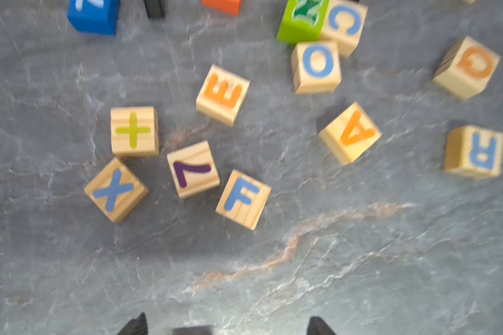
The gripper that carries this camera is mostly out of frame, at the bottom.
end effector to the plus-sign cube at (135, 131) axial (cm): 10.7
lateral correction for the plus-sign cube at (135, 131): left
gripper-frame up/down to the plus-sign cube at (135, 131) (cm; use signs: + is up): 5.0
